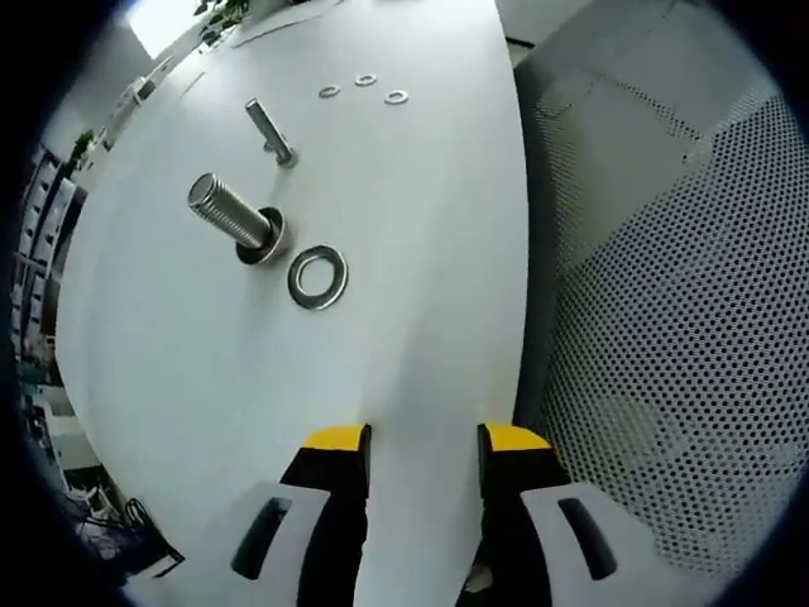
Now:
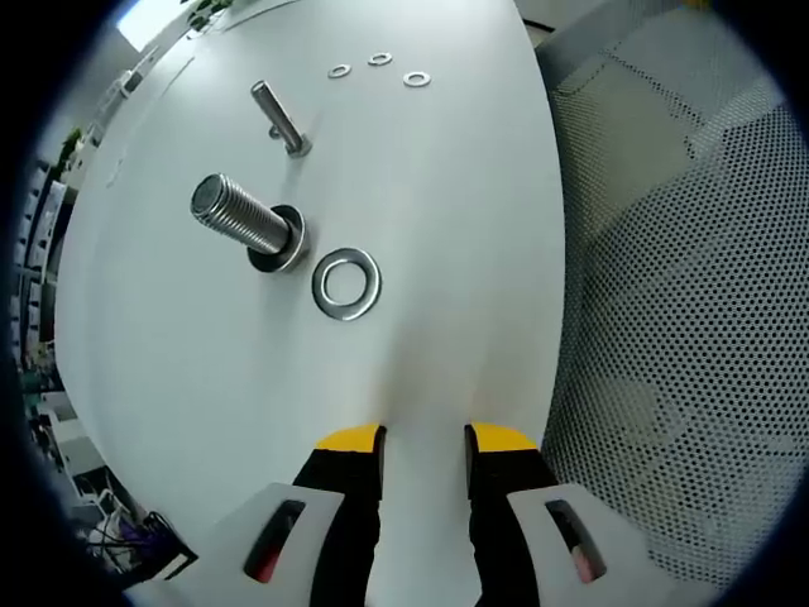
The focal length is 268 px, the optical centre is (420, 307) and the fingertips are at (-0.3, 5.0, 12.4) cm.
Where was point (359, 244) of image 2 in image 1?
[332, 243]
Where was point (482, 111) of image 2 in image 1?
[454, 125]
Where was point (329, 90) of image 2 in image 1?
[319, 107]
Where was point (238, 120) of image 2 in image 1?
[237, 134]
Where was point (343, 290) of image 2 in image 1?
[314, 282]
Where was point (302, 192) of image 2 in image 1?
[287, 198]
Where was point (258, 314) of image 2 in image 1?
[241, 303]
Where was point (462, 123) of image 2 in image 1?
[434, 135]
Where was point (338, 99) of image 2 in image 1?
[326, 115]
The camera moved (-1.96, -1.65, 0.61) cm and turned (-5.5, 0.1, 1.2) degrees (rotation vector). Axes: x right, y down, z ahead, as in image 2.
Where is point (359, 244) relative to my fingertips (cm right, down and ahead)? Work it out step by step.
In image 1: (332, 243)
Lens distortion: too large to triangulate
Depth: about 13.2 cm
Right of the camera = (x - centre x) * depth / focal length = (359 - 420) * 13.2 / 268 = -3.0 cm
Down from the camera = (y - centre y) * depth / focal length = (244 - 307) * 13.2 / 268 = -3.1 cm
From the fingertips = (right, down, depth) - fingertips = (-3.0, -3.1, 13.2) - (-0.3, 5.0, 12.4) = (-2.7, -8.1, 0.8) cm
Between the fingers? no
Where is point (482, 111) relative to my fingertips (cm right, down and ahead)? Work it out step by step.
In image 1: (454, 125)
Lens distortion: too large to triangulate
Depth: about 13.7 cm
Right of the camera: about 4.0 cm
Down from the camera: about -12.7 cm
From the fingertips = (right, down, depth) - fingertips = (4.0, -12.7, 13.7) - (-0.3, 5.0, 12.4) = (4.3, -17.7, 1.3) cm
Between the fingers? no
